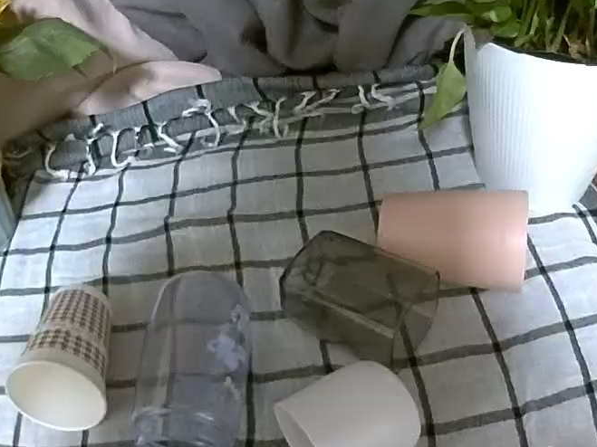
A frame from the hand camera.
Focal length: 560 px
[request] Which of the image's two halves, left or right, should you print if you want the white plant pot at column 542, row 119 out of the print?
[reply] Left
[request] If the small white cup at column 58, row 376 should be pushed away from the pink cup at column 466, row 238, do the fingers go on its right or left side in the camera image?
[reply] Right
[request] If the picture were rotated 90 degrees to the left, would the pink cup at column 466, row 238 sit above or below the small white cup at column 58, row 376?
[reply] Above
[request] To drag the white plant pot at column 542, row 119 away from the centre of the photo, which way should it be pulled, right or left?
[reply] Right
